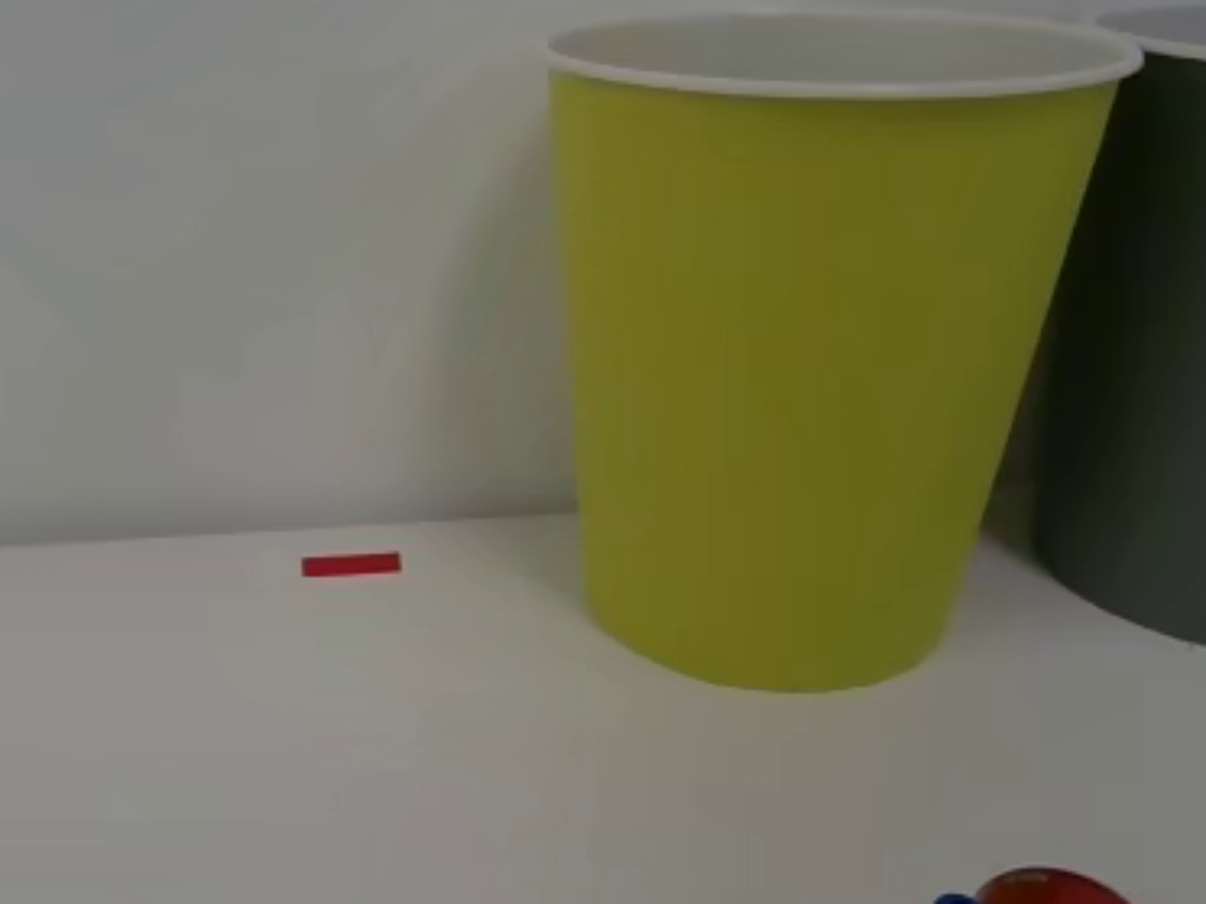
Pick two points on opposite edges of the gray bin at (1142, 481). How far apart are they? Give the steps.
Real size ~ 26.0 cm
Edge pixels: (1141, 11), (1141, 620)
Apparent size = 620 - 11 = 609 px
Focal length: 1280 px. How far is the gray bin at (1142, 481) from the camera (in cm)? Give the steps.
Depth = focal length * real size / apparent size = 1280 * 26.0 / 609 = 54.6 cm
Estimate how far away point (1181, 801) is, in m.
0.439
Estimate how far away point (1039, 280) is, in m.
0.427
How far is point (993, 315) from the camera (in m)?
0.421
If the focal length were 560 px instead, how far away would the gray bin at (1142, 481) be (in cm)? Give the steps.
Depth = focal length * real size / apparent size = 560 * 26.0 / 609 = 23.9 cm
